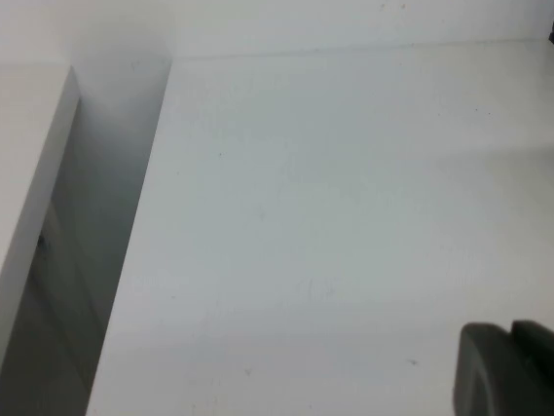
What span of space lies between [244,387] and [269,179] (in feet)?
0.562

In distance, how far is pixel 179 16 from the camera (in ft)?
1.795

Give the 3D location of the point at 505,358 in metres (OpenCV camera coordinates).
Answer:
(0.036, 0.024, 0.093)

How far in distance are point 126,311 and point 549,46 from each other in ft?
1.565

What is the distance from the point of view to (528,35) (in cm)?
58.3

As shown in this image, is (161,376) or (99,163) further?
(99,163)

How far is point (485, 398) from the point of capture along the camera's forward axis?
0.285 feet

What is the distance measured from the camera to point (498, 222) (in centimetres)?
37.5

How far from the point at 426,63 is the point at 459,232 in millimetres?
238

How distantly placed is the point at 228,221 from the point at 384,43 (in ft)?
0.957

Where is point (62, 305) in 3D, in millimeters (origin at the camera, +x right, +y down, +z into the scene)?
(-235, 107, 646)

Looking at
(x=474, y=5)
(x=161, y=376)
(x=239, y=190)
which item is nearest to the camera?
(x=161, y=376)

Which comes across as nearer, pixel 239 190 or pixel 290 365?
pixel 290 365

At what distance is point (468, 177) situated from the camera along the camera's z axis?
413mm

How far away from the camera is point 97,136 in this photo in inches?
24.56

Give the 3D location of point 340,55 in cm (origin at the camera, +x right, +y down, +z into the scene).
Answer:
(6.1, -14.8, 57.3)

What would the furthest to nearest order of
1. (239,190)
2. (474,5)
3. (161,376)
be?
(474,5), (239,190), (161,376)

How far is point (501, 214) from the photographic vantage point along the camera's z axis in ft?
1.249

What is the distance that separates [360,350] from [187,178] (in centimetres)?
18.6

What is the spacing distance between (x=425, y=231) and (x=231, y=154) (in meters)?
0.158

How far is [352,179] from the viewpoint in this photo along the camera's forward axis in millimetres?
416

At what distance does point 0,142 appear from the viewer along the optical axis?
0.464m

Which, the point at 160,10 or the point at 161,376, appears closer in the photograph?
the point at 161,376
